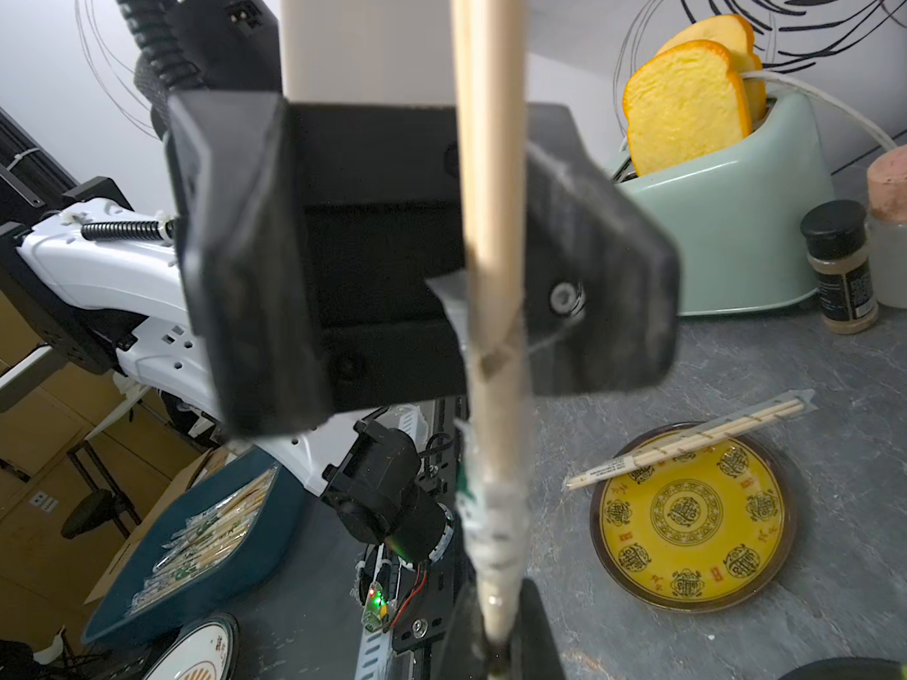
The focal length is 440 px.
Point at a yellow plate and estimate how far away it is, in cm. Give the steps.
Location: (693, 522)
Edges: (603, 564), (790, 502)
Size in pixels = sqrt((790 - 603)^2 + (564 - 502)^2) = 197 px
True size ≈ 13.9 cm
Distance = focal length * true size / size in pixels = 440 * 13.9 / 197 = 31.0 cm
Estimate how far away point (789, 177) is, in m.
0.360
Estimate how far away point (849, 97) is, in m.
0.564
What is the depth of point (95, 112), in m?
0.532
